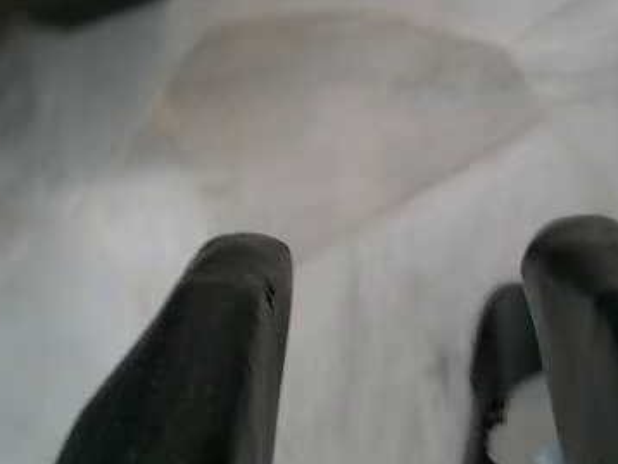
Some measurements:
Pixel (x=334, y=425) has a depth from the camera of 0.649 m.
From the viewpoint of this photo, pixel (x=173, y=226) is 0.688 m away.
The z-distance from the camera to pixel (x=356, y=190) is 0.664 m.
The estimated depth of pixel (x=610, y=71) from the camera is 0.642 m.
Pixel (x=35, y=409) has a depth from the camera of 0.694 m.
